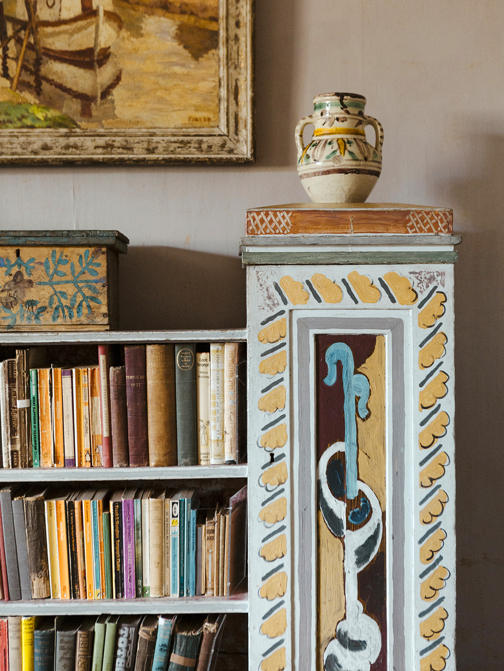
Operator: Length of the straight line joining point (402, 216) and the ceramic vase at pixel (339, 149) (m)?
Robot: Best guess: 0.165 m.
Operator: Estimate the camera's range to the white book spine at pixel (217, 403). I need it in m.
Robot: 1.296 m or so.
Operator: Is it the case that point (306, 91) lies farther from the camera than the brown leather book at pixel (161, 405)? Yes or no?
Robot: Yes.
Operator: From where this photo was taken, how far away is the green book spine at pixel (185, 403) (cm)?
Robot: 129.1 cm from the camera.
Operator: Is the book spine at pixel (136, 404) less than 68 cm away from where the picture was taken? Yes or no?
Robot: No.
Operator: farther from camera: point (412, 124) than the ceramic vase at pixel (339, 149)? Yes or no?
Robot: Yes.
